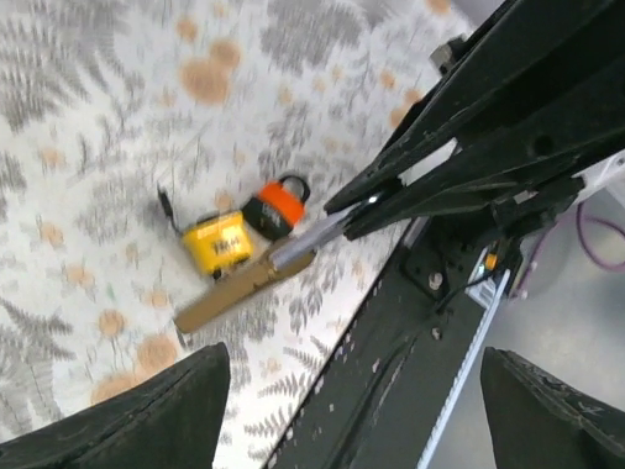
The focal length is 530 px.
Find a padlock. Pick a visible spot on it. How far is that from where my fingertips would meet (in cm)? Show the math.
Where the fingertips would meet: at (356, 361), depth: about 14.9 cm
Padlock: at (272, 211), depth: about 44.9 cm
Forward = object depth - fingertip depth = 44.9 - 14.9 = 30.0 cm
Right of the fingertips: about -7.6 cm
Down from the fingertips: about -8.9 cm
Straight-line distance = sqrt(forward^2 + right^2 + down^2) = sqrt(30.0^2 + (-7.6)^2 + (-8.9)^2) = 32.2 cm
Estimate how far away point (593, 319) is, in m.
0.663
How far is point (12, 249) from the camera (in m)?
0.367
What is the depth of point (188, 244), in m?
0.414
